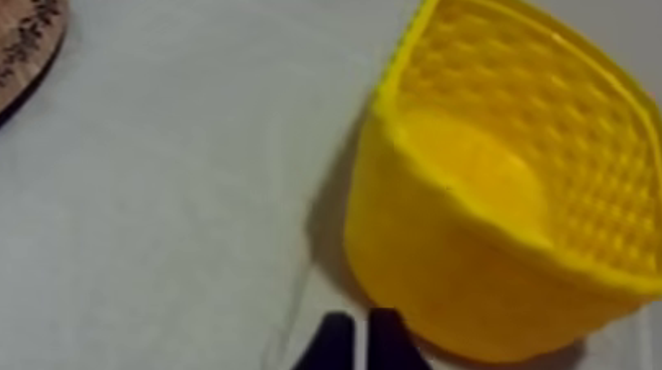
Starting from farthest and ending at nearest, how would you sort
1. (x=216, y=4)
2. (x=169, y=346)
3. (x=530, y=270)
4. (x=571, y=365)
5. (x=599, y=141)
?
(x=216, y=4), (x=599, y=141), (x=571, y=365), (x=169, y=346), (x=530, y=270)

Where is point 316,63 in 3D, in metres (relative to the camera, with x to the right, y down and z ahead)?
(-0.011, -0.085, 0.440)

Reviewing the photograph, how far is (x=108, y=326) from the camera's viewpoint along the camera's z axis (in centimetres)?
26.8

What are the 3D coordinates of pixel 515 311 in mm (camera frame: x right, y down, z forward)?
(82, 57, 273)

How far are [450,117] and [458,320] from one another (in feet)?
0.61

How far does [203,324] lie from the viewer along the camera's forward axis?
286 mm

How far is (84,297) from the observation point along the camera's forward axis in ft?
0.90

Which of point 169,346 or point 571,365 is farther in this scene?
point 571,365

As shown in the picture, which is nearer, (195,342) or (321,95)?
(195,342)

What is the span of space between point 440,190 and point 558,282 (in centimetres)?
6.5

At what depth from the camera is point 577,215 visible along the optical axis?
1.288ft

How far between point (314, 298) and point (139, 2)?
0.805ft

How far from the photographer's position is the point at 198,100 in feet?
1.24

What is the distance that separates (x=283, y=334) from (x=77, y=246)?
0.354ft

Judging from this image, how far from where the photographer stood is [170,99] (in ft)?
1.22

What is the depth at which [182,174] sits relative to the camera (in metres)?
0.34

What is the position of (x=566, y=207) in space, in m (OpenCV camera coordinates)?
(0.158, 0.015, 0.407)

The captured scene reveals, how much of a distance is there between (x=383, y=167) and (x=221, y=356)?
112 millimetres

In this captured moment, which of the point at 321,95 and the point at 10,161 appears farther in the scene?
the point at 321,95

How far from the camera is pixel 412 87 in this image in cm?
41.3

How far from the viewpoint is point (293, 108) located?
1.317 feet

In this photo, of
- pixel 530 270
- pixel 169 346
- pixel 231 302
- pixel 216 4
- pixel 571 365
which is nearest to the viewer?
pixel 530 270

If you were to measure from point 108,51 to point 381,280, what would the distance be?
0.22m
